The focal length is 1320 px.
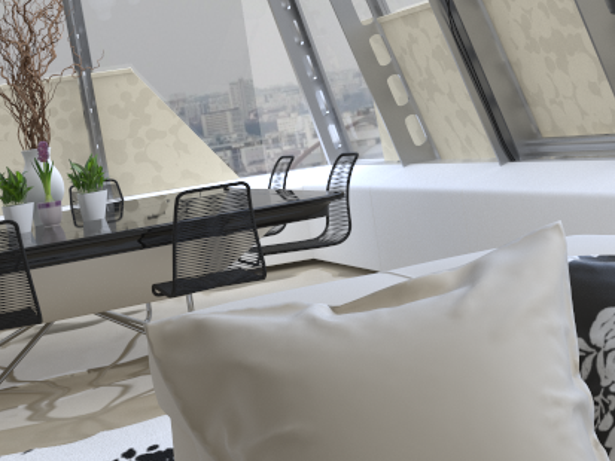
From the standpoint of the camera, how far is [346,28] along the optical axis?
8.69 metres

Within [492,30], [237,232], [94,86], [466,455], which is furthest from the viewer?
[94,86]

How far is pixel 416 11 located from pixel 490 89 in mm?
1030

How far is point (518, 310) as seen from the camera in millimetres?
1750

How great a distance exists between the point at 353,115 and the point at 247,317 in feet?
27.9

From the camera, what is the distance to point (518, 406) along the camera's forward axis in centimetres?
166

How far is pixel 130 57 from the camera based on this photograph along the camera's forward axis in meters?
10.4

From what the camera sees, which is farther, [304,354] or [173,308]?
[173,308]

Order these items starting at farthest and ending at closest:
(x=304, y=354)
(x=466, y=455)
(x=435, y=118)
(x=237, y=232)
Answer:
(x=435, y=118), (x=237, y=232), (x=304, y=354), (x=466, y=455)

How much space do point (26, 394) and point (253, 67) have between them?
4.36 meters

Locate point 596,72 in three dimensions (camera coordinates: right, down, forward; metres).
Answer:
(1.43, -0.78, 6.42)

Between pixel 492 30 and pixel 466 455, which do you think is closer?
pixel 466 455

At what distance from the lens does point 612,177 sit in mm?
5951

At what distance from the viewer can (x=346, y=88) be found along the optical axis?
10.2 meters

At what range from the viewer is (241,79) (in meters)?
10.5

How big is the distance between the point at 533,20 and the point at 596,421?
5164 millimetres

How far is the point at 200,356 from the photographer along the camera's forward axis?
1826 mm

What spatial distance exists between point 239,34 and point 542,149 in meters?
3.87

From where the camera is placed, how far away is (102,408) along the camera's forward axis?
20.2 feet

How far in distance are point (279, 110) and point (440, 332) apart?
354 inches

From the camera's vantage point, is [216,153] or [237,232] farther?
[216,153]

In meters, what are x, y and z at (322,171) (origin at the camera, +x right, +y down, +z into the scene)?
(0.12, -0.46, 10.43)

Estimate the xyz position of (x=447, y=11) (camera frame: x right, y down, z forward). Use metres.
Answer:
(0.77, -1.22, 7.25)
